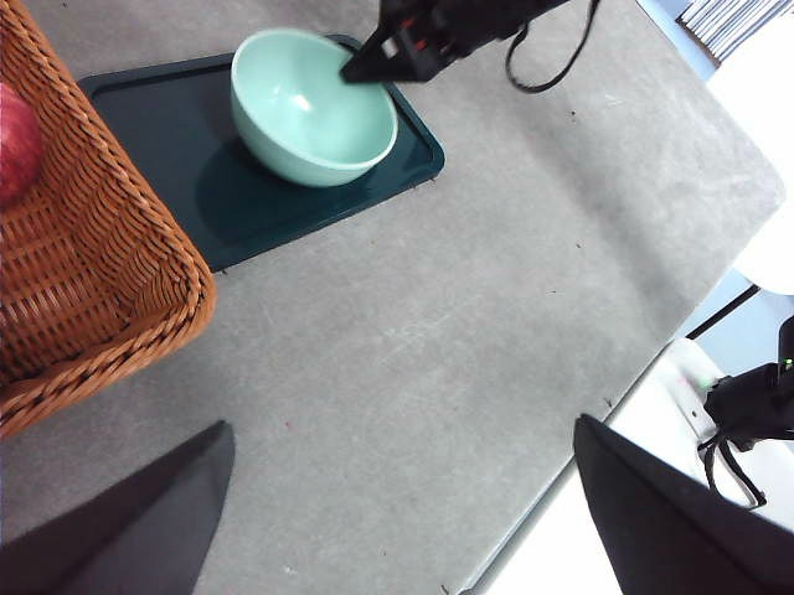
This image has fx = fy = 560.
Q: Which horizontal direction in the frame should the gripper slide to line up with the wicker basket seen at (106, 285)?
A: left
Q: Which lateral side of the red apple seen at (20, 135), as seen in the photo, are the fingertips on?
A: right
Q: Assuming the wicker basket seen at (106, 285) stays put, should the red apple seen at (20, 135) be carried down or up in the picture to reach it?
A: down
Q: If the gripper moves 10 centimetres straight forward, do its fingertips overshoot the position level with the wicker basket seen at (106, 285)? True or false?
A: False
